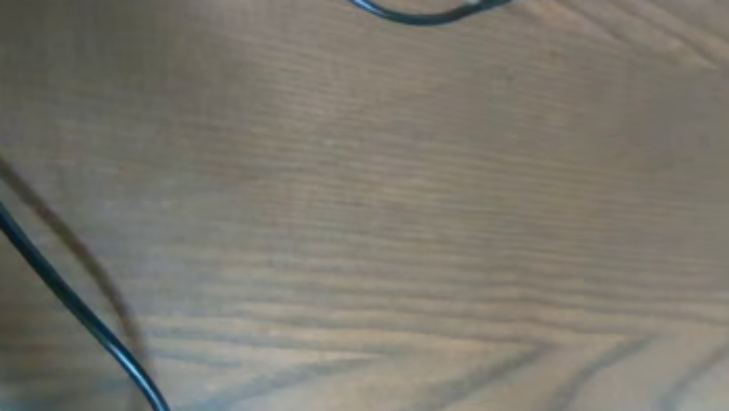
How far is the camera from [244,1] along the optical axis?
11.65 inches

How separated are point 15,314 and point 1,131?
6.5 centimetres

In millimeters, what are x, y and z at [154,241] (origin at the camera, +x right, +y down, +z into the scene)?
(-82, 14, 267)

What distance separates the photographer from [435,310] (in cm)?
32.7

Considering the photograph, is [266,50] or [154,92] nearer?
[154,92]

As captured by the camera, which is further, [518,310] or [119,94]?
[518,310]

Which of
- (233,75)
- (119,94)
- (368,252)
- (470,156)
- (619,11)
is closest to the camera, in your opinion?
(119,94)

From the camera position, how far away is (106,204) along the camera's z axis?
26.0 centimetres

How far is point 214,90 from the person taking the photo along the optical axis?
0.285m

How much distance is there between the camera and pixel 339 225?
1.007 feet

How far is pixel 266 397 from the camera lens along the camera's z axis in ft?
0.925

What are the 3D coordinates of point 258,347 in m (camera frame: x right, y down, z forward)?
(-0.044, 0.060, 0.282)

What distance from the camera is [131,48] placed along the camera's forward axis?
0.270 meters

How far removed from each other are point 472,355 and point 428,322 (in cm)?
3.2

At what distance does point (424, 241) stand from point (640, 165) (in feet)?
0.558

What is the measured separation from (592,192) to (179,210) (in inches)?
9.37

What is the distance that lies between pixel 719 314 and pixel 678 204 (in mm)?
83

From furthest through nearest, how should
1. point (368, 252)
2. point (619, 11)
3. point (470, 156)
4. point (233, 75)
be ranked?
point (619, 11)
point (470, 156)
point (368, 252)
point (233, 75)

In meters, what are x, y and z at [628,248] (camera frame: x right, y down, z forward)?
(0.159, 0.026, 0.401)

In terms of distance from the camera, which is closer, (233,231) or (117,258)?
(117,258)

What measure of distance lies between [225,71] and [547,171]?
185 millimetres

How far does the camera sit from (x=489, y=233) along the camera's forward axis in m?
0.349

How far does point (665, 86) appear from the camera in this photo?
0.431m
